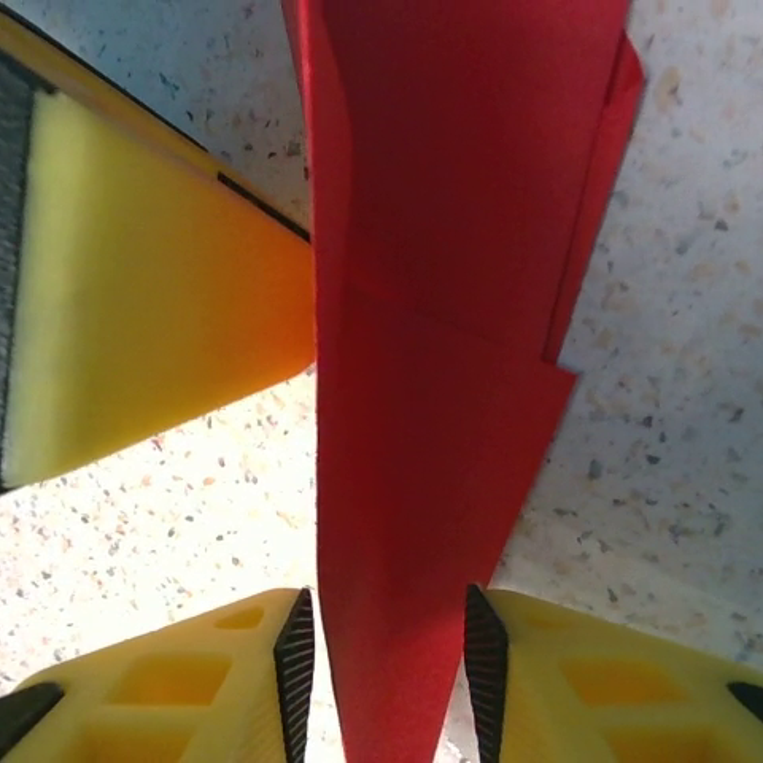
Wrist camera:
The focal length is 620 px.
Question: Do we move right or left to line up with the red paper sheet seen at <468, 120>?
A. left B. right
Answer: B

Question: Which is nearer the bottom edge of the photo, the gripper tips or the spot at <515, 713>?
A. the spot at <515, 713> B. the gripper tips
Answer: A

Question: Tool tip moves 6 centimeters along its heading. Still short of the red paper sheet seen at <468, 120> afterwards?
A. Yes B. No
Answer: B

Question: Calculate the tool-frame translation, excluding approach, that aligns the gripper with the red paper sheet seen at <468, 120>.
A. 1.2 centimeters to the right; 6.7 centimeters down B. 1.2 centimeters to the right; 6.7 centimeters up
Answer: B

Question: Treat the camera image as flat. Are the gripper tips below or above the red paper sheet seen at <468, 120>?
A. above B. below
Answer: B

